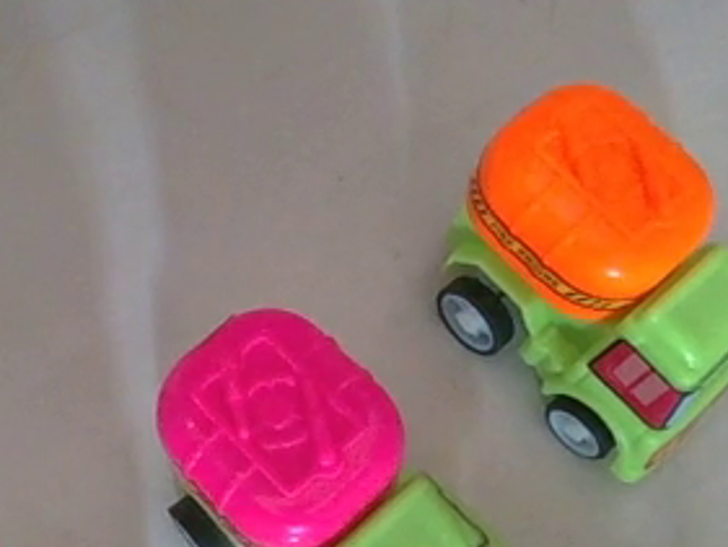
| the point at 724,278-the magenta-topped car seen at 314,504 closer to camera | magenta-topped car seen at 314,504 |
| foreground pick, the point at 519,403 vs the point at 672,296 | point at 672,296 |
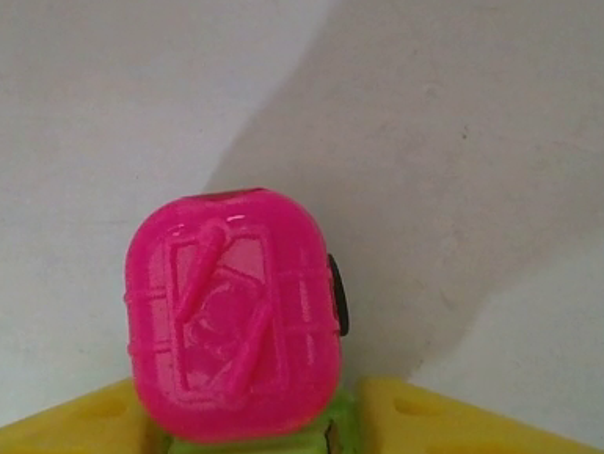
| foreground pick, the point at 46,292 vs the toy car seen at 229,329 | toy car seen at 229,329 |
